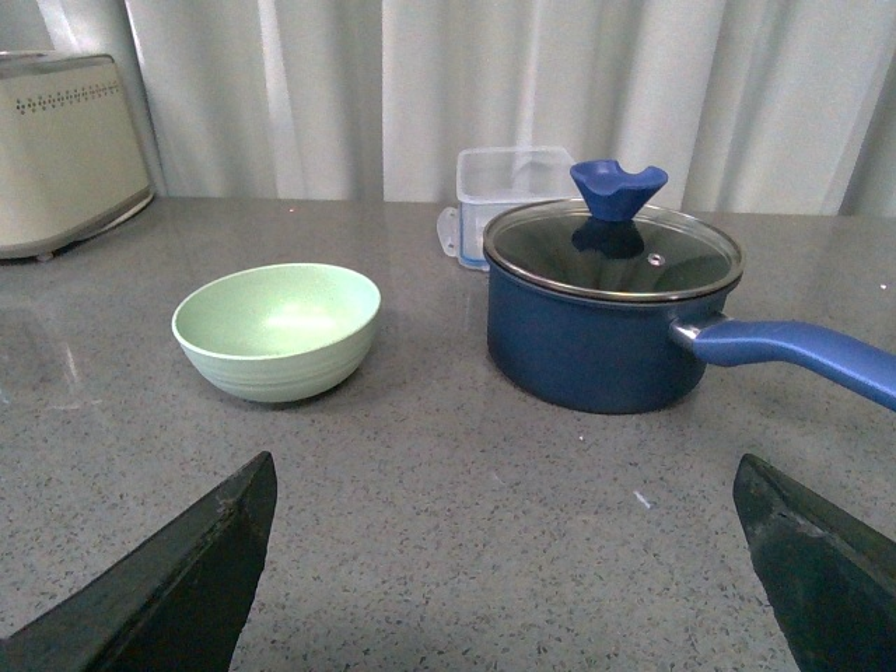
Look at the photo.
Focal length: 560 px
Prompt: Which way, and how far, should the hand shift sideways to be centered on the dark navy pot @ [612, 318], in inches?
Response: 3.3 inches right, approximately.

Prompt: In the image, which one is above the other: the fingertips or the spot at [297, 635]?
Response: In the image, the fingertips are above the spot at [297, 635].

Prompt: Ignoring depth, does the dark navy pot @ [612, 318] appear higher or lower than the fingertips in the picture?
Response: In the picture, the dark navy pot @ [612, 318] appears higher than the fingertips.

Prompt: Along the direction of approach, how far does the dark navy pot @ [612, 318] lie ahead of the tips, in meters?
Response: The dark navy pot @ [612, 318] is 0.201 meters ahead.

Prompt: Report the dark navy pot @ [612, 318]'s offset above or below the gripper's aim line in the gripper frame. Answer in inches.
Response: The TCP, moving up or down in the gripper's own frame to center on the dark navy pot @ [612, 318], needs to go 2.9 inches down.

